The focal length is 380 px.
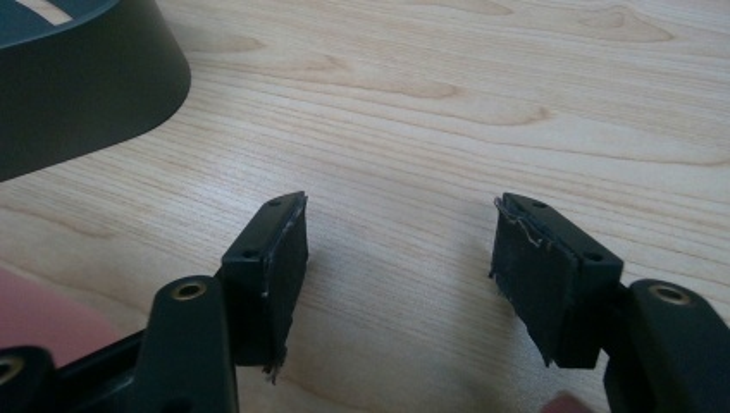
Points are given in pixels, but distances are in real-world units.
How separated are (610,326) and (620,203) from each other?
0.233 feet

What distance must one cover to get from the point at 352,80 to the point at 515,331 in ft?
0.347

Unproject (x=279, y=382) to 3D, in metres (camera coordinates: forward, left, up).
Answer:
(0.093, 0.021, -0.044)

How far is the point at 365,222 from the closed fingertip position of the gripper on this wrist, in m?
0.009

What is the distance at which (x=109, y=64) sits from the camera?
0.369 ft

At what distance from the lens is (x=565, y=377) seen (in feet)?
0.307

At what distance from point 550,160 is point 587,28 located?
0.260 ft

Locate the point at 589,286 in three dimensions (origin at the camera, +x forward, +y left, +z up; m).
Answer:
(0.063, -0.038, -0.014)

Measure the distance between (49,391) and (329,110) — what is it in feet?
0.365

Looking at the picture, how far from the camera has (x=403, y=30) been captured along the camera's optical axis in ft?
0.532

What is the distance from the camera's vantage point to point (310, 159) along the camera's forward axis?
128 millimetres

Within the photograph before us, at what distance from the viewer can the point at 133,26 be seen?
11.3 centimetres

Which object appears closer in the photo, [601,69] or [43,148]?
[43,148]

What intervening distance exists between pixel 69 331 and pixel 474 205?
0.370 feet

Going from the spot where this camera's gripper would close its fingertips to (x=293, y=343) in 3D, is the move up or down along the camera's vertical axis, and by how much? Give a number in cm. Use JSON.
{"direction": "down", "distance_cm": 3.0}

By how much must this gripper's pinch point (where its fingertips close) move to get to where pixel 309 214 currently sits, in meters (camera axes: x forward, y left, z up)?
(0.005, 0.026, 0.004)

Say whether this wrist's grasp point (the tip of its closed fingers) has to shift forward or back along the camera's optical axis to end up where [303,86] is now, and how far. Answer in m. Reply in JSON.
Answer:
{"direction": "forward", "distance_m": 0.033}

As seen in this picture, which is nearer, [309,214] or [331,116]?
[309,214]

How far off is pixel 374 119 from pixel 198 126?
64 mm

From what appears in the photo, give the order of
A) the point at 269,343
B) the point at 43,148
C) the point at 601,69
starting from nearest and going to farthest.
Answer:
the point at 269,343 < the point at 43,148 < the point at 601,69

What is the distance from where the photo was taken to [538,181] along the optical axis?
0.123 meters

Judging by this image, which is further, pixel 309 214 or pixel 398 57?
pixel 398 57

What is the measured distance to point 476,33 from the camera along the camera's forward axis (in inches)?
6.34

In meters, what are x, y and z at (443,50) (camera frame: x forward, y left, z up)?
(0.155, -0.033, 0.064)

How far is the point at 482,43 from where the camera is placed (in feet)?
0.517

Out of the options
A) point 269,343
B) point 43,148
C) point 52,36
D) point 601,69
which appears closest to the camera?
point 269,343

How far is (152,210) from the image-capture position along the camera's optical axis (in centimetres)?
11.9
